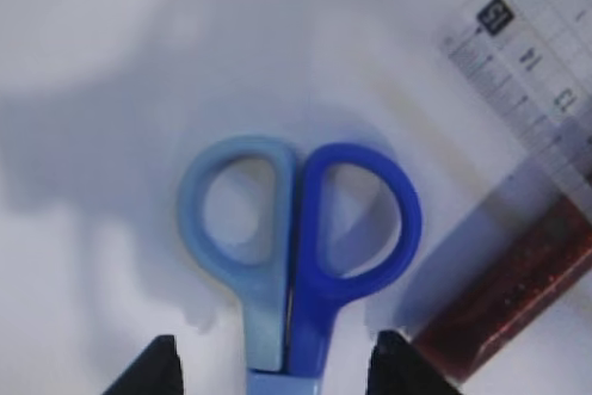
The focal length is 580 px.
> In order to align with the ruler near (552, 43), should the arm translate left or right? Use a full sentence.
Relative to the end effector, the ruler near (552, 43) falls on the right.
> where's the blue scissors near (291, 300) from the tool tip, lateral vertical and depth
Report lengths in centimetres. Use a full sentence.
To land the fingertips on the blue scissors near (291, 300), translate the gripper 0.5 cm to the right, 0.3 cm up and 1.5 cm forward.
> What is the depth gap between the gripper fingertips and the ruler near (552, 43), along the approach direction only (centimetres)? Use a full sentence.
The ruler near (552, 43) lies ahead of the gripper tips, along the gripper axis, by 1.1 cm.
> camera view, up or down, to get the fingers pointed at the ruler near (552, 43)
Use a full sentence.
Going by the hand-eye camera, the hand must shift toward the ruler near (552, 43) up.
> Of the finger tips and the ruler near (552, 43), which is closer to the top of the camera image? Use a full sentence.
The ruler near (552, 43) is closer to the top edge than the finger tips.
